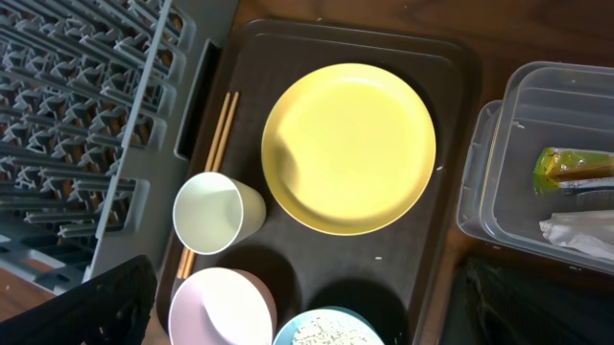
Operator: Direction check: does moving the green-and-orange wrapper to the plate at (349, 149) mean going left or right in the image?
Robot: Left
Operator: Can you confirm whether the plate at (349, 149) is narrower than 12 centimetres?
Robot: No
